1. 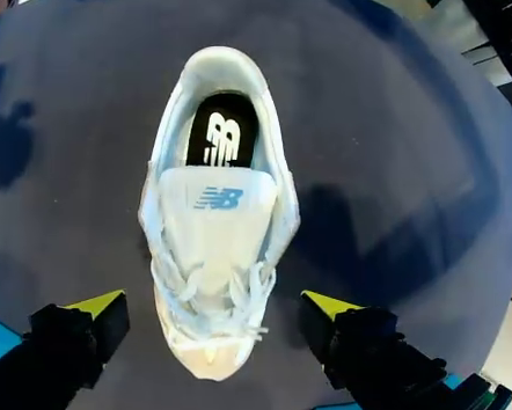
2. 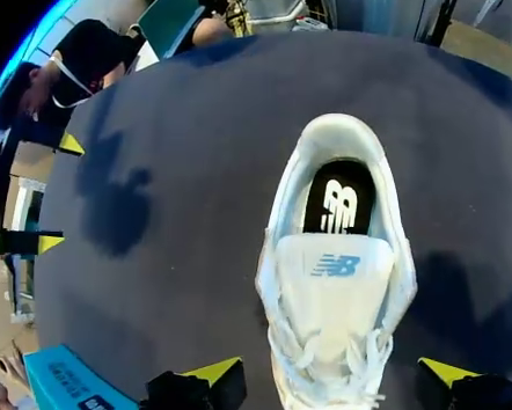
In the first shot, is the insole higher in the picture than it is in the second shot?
Yes
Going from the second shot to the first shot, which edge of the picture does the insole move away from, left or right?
Right
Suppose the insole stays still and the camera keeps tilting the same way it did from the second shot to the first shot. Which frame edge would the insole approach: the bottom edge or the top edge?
The top edge
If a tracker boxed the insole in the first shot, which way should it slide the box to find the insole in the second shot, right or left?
Right
